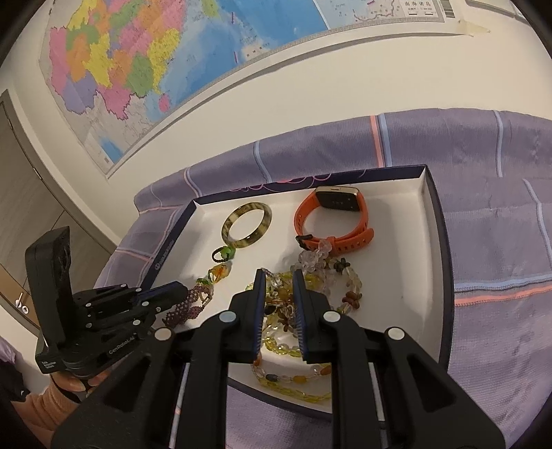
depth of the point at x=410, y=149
The depth is 200 mm.
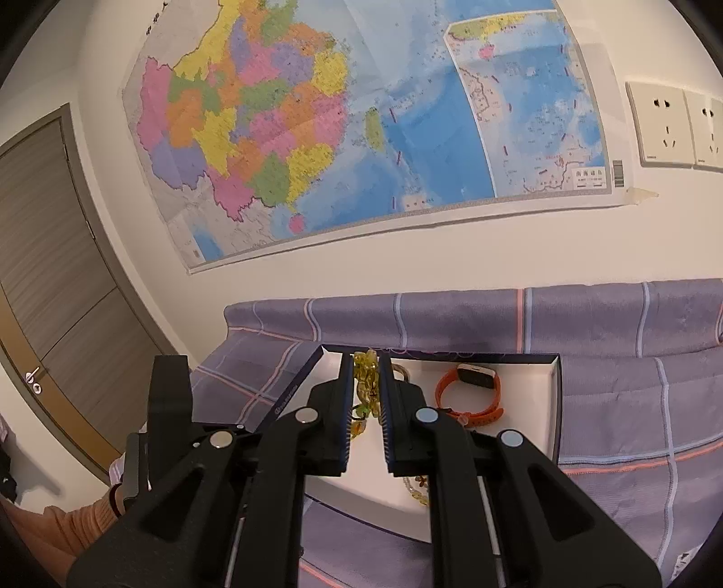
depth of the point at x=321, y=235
The depth is 398 mm.
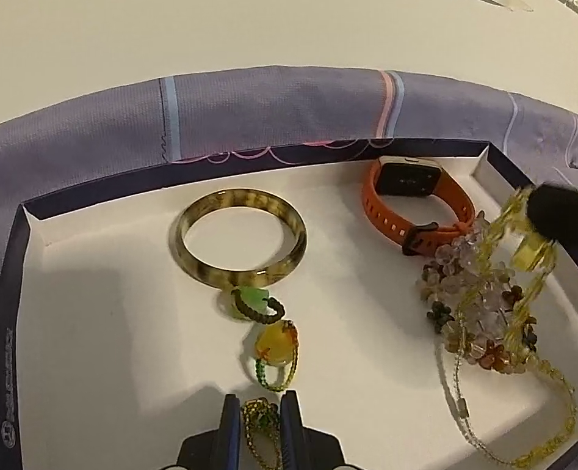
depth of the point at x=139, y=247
The depth is 172 mm.
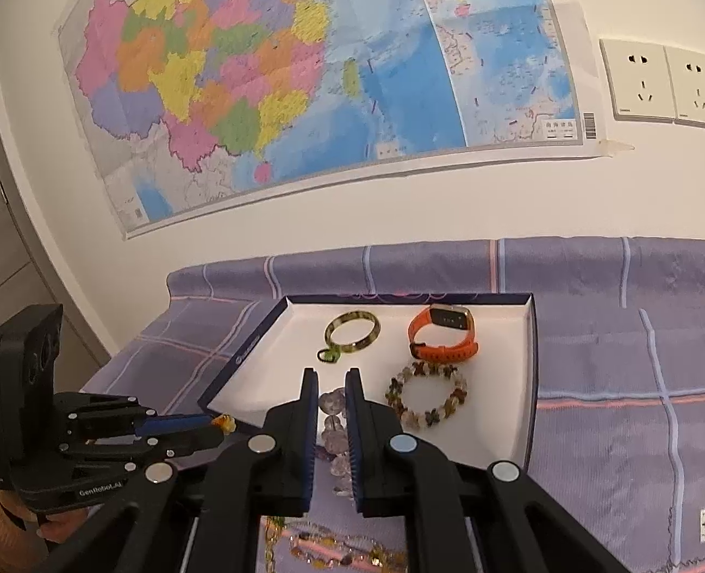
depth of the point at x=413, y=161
The depth is 366 mm.
